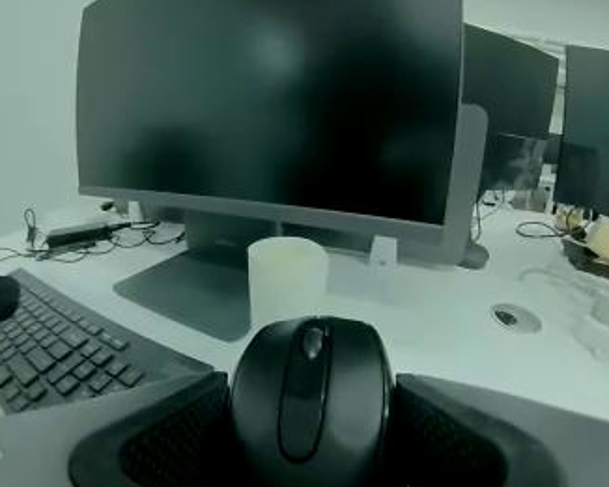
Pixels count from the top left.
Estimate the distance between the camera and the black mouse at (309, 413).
88 millimetres
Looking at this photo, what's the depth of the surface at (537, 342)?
246 millimetres
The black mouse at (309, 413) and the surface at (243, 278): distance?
285 millimetres
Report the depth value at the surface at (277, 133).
234 millimetres
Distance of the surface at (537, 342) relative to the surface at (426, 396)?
275 millimetres
